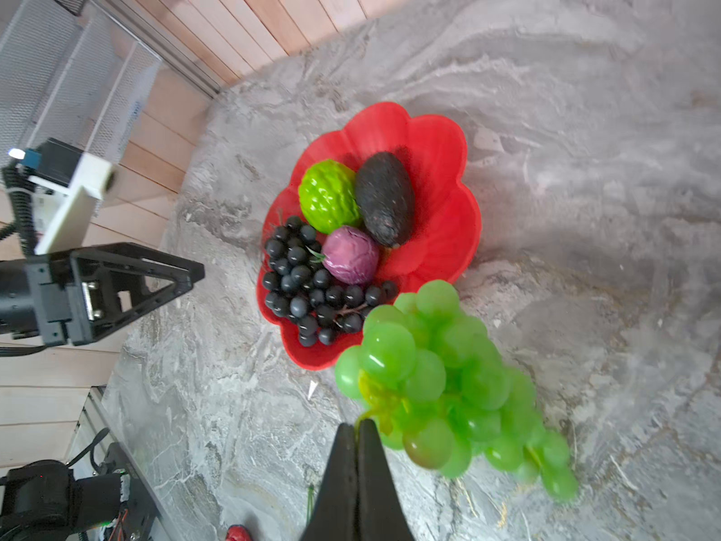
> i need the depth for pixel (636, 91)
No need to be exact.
~23 centimetres
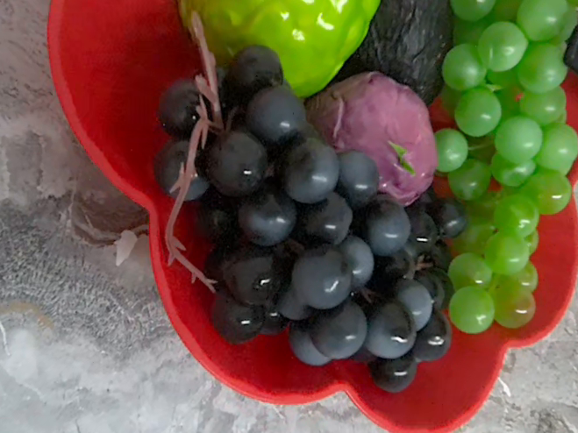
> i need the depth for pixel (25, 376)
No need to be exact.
~20 centimetres
